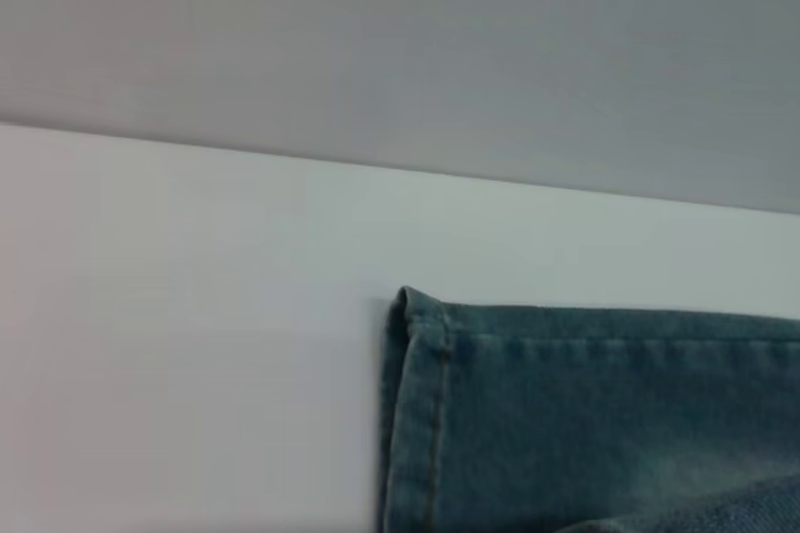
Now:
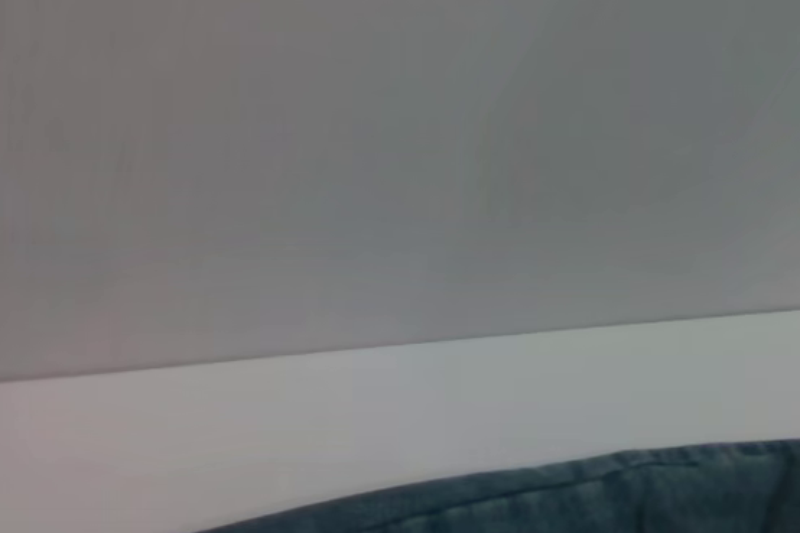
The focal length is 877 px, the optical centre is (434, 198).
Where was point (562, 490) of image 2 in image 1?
out of view
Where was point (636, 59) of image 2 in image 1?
out of view
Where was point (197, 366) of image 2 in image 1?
[586, 197]
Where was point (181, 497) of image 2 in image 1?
[575, 285]
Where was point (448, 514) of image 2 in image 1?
[785, 347]
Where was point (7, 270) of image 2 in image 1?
[478, 98]
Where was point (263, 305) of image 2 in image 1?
[647, 158]
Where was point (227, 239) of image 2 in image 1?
[633, 97]
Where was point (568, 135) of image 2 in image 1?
out of view
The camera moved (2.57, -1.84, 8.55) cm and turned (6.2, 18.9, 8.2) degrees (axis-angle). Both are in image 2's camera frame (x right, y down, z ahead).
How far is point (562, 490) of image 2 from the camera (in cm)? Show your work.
In image 1: out of view, so can't triangulate
Estimated depth ≈ 33.7 cm
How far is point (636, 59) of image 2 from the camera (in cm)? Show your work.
In image 1: out of view, so can't triangulate
Estimated depth ≈ 34.0 cm
